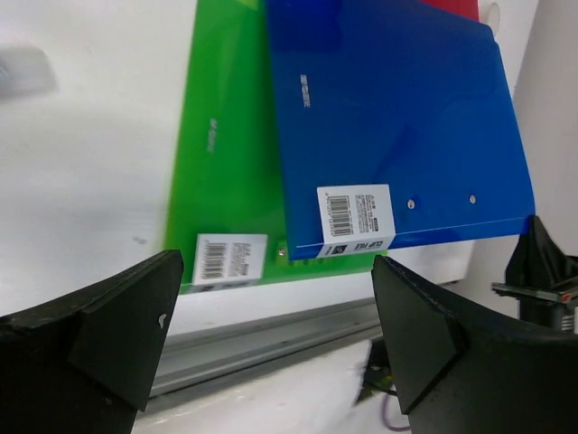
Operator: Find which of the spot at pixel (562, 79) and the spot at pixel (414, 416) lies farther from the camera.
A: the spot at pixel (562, 79)
B: the spot at pixel (414, 416)
Robot: A: the spot at pixel (562, 79)
Operator: Taking 30 cm as the threshold, is the spot at pixel (364, 268) beyond it from the camera?
A: No
B: Yes
Robot: B: Yes
Operator: What distance separates the spot at pixel (283, 252) from the camera?
A: 35 cm
B: 225 cm
C: 65 cm
D: 121 cm
Robot: A: 35 cm
Operator: What depth does the camera see the spot at pixel (18, 334) at?
A: 3 cm
B: 6 cm
C: 4 cm
D: 10 cm
Robot: B: 6 cm
Operator: Depth reading at the spot at pixel (86, 100)?
A: 21 cm
B: 37 cm
Robot: A: 21 cm
Operator: Under 40 cm from the camera, the spot at pixel (81, 82)?
A: No
B: Yes
Robot: B: Yes
